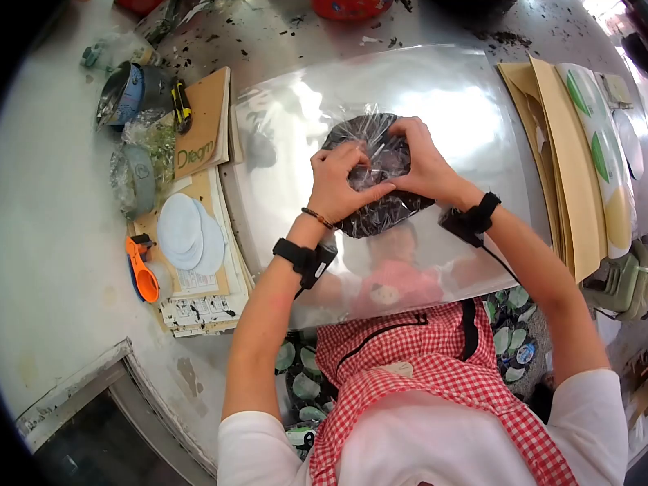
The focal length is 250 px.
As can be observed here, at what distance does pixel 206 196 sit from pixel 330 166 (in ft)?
0.84

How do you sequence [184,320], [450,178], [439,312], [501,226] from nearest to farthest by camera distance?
[501,226]
[450,178]
[439,312]
[184,320]

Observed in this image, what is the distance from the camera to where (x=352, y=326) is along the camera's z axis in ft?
1.63

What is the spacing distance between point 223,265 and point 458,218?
0.41 m

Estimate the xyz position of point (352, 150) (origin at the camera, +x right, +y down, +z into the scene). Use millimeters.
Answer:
(38, -130, 334)

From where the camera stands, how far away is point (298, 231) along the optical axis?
1.107ft

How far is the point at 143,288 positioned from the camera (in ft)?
1.56

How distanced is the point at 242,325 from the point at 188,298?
28.8 centimetres

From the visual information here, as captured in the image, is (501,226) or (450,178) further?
(450,178)

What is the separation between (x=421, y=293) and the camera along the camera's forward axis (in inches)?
19.07

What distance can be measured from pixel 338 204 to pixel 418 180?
0.370 feet

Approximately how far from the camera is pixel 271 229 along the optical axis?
0.44 metres

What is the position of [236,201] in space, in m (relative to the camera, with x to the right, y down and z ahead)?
(-0.161, -0.076, 0.439)

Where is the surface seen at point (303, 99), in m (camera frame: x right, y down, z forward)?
(-0.042, -0.245, 0.379)

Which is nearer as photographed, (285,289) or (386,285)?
(285,289)

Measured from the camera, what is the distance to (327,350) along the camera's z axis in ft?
1.66

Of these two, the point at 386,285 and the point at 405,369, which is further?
the point at 386,285

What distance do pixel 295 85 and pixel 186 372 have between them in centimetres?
72.4

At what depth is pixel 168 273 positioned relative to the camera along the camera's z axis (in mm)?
498

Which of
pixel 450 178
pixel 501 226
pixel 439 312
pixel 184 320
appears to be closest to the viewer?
pixel 501 226

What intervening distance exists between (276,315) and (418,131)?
11.86 inches

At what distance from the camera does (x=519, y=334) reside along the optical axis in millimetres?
904

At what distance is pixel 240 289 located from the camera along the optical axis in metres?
0.45
